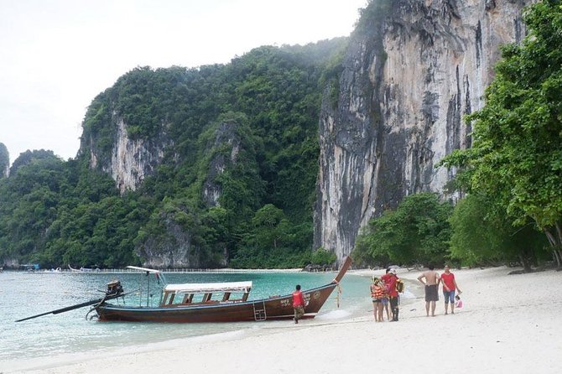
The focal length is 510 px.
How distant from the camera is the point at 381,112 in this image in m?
63.1

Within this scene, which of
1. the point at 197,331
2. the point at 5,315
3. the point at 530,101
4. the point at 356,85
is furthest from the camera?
the point at 356,85

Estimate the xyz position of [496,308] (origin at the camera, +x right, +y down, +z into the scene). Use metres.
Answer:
(5.34, 3.01, 12.76)

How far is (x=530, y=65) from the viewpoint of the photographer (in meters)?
11.9

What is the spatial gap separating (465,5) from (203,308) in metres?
35.1

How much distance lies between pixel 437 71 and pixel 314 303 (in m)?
38.5

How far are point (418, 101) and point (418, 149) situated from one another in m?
5.11

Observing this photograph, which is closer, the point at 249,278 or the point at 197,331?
the point at 197,331

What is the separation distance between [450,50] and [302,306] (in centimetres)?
3750

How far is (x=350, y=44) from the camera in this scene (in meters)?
71.4

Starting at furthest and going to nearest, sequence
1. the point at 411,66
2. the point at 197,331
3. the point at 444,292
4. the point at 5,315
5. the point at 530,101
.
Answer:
the point at 411,66
the point at 5,315
the point at 197,331
the point at 444,292
the point at 530,101

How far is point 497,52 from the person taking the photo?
37.7 metres

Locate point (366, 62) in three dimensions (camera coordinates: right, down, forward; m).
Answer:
(10.86, -15.74, 65.00)

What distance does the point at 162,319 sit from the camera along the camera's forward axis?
20.0 m

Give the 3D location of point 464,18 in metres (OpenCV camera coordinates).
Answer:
(15.23, -13.98, 42.75)

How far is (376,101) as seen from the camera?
63.9m

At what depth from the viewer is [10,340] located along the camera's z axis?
17672 millimetres

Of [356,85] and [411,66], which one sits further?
[356,85]

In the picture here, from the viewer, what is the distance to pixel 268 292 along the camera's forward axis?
34312 millimetres

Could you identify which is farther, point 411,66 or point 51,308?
point 411,66

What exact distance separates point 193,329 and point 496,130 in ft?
38.9

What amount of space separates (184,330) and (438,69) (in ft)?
135

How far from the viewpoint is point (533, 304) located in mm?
12219
